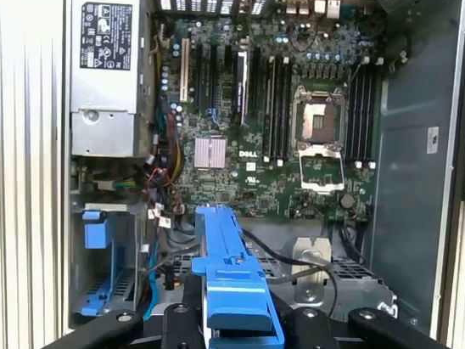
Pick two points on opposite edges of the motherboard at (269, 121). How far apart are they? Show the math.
Physical size ≈ 29.3 cm
Endpoints: (267, 216), (273, 15)
Apparent size = sqrt((273 - 267)^2 + (216 - 15)^2) = 201 px
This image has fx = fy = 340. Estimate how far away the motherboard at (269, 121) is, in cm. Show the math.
Depth = focal length * physical size / apparent size = 340 * 29.3 / 201 = 49.6 cm
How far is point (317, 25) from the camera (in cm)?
48.2
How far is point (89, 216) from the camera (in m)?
0.352
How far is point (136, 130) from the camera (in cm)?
35.3
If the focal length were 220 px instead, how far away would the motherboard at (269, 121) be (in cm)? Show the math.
Depth = focal length * physical size / apparent size = 220 * 29.3 / 201 = 32.1 cm
